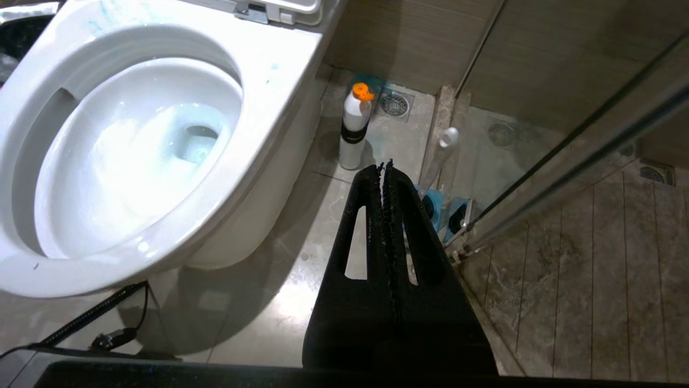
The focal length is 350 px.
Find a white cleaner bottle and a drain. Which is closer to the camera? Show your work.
White cleaner bottle: pixel (359, 98), depth ≈ 68.7 cm
Drain: pixel (501, 132), depth ≈ 98.3 cm
Comparison: 68.7 < 98.3
Closer to the camera: white cleaner bottle
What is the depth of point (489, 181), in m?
0.89
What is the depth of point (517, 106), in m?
0.95
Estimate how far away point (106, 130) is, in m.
0.58
